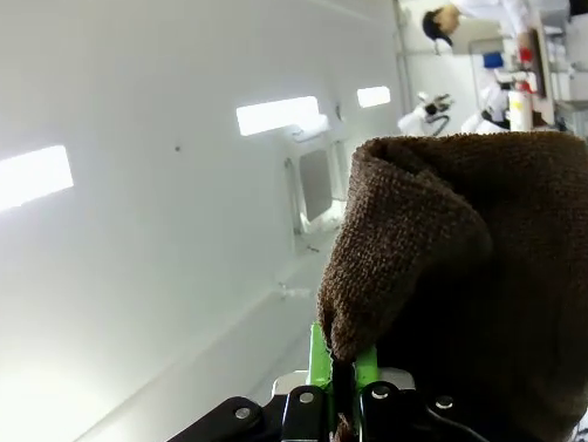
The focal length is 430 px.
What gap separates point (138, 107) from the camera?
1832 mm

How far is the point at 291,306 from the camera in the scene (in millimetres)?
2896

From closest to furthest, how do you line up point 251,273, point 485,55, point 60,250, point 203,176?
1. point 60,250
2. point 203,176
3. point 251,273
4. point 485,55

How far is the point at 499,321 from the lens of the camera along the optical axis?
0.120 m

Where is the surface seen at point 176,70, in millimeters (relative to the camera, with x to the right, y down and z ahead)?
(-588, -764, 2021)

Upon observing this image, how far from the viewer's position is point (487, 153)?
4.73 inches

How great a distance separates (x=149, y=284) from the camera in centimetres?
190.0

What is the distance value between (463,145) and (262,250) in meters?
2.572

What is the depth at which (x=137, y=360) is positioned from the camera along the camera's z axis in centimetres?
182.5

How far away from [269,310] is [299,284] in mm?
398

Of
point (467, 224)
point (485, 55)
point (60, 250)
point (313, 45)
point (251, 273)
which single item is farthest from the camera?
point (485, 55)

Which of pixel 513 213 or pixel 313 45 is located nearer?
pixel 513 213

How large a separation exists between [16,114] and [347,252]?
5.360 feet

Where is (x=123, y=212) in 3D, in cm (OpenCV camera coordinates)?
(-74.6, -3.6, 177.3)

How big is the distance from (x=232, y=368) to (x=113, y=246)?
42.52 inches

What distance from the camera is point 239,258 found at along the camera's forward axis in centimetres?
247.4

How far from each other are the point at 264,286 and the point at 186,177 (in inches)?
36.61

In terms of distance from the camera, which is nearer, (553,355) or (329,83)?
(553,355)

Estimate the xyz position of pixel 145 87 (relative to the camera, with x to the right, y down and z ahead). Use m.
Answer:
(-0.688, -0.631, 1.856)

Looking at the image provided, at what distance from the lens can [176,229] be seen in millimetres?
2051

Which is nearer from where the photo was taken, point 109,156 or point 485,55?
point 109,156

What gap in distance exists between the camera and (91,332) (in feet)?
5.315

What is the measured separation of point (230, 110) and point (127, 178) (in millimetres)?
847
